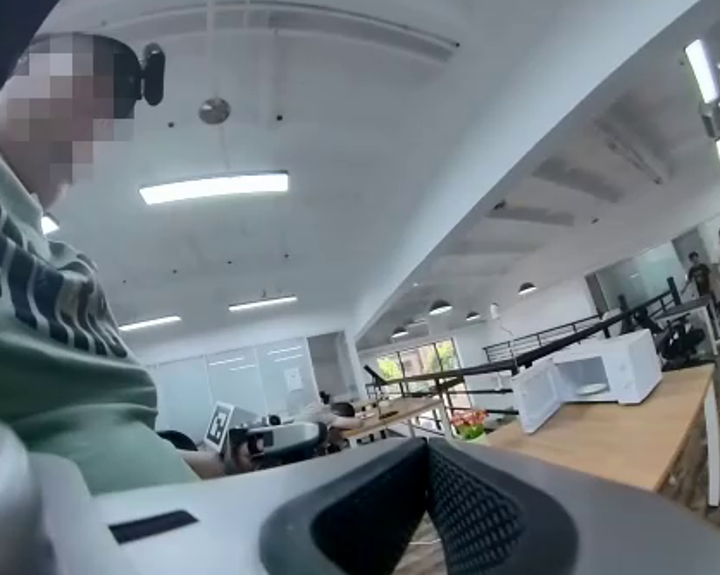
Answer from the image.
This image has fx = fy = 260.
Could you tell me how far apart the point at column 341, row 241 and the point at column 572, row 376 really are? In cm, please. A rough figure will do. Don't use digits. four hundred forty-seven centimetres
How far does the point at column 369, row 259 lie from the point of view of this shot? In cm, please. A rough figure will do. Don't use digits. four hundred thirty-seven centimetres
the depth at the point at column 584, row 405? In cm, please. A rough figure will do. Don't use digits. eighty-one centimetres
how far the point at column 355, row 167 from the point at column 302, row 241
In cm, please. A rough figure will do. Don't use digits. one hundred ninety centimetres
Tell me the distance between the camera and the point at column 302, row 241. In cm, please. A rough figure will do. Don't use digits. four hundred seventy-six centimetres
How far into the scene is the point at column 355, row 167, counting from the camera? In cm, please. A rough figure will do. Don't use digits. three hundred twenty-six centimetres
